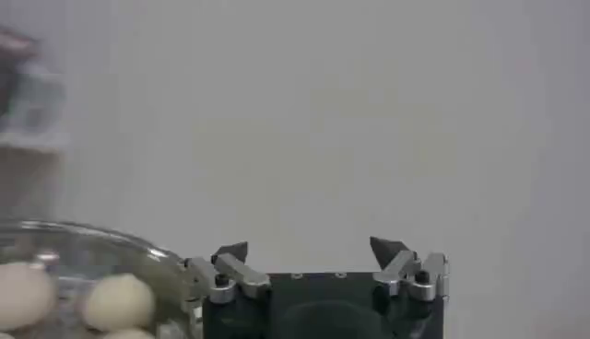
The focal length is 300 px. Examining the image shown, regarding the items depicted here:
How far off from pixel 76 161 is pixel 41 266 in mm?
523

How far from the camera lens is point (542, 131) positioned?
0.397 meters

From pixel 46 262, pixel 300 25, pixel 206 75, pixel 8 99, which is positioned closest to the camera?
pixel 46 262

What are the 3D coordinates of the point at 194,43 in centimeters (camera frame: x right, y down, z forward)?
(-23.1, -29.3, 67.4)

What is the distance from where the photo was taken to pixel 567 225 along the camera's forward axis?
1.221ft

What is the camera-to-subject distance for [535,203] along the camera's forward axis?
38.8 centimetres

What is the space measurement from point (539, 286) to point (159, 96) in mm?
777

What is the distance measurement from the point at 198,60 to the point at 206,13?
0.106 meters

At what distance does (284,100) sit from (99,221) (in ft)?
1.806

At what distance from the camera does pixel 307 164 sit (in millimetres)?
528

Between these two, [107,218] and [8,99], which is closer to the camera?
[107,218]

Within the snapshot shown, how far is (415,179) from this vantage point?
1.472 ft

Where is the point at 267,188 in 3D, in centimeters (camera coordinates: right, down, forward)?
(-5.5, 2.7, 56.2)

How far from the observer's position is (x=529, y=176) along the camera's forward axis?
1.295ft

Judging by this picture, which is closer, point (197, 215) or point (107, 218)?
point (197, 215)

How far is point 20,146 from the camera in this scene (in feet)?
2.380

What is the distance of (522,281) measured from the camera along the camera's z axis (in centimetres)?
38.3

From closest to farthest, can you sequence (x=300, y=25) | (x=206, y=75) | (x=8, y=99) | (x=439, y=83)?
(x=439, y=83) → (x=300, y=25) → (x=206, y=75) → (x=8, y=99)

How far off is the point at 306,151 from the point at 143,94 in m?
0.455

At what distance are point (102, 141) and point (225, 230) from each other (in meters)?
0.432

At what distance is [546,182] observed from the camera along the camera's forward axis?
387 millimetres

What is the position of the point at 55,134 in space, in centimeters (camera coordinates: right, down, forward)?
(-67.3, -11.1, 82.7)

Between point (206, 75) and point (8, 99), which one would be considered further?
point (8, 99)
